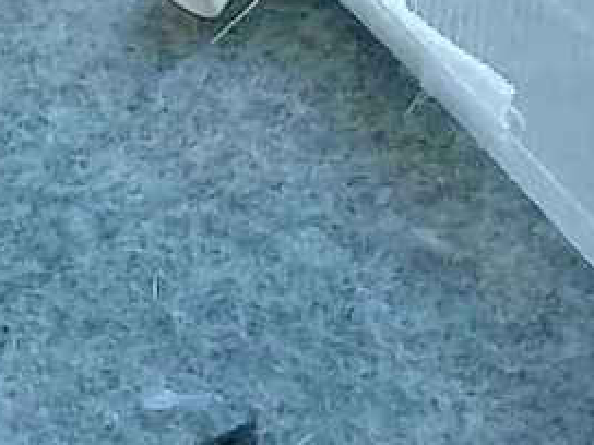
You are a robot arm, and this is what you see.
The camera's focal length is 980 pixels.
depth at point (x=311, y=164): 8 in.
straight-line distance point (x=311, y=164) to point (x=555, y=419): 3 in.
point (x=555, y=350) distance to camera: 7 in.
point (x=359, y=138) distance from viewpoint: 8 in.
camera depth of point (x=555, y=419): 7 in.
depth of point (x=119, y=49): 8 in.
